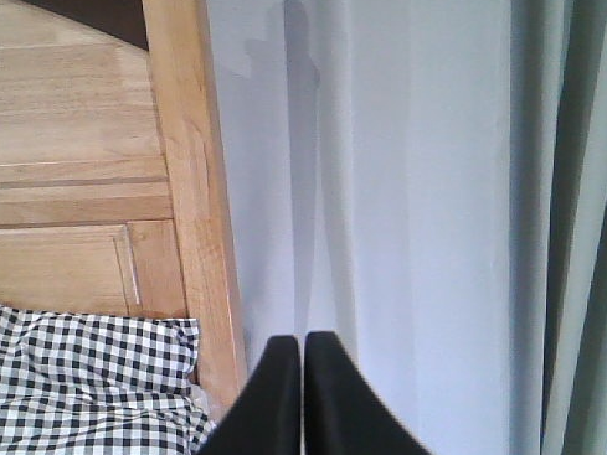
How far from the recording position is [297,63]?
0.839 metres

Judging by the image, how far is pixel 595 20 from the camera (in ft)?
2.864

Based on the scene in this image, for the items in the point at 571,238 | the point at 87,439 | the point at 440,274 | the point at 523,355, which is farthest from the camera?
the point at 523,355

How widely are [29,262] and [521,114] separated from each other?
2.385ft

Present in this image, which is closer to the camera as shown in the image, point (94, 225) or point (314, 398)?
point (314, 398)

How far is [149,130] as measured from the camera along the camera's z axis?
75.7 cm

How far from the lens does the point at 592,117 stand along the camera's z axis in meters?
0.898

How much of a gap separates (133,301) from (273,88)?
13.97 inches

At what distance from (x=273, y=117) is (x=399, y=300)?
0.323m

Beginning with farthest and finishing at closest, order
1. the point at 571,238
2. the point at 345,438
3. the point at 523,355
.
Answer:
the point at 523,355, the point at 571,238, the point at 345,438

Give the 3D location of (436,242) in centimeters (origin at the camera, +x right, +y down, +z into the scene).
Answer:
(19.1, 2.1, 88.7)

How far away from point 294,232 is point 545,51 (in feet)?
1.438

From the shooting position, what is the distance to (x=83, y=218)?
2.637ft

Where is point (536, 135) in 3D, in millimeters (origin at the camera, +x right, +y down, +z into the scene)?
(344, -136, 913)

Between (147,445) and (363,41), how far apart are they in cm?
54.9

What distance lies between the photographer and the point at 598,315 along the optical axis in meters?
1.056

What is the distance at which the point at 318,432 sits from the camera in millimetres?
93

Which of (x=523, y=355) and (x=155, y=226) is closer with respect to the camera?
(x=155, y=226)

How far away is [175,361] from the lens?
2.709 ft

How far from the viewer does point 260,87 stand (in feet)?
2.821

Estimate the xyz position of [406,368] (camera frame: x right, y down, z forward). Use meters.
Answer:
(0.155, 0.213, 0.929)

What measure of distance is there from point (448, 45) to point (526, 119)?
0.616 ft

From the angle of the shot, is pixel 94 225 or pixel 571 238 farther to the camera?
pixel 571 238
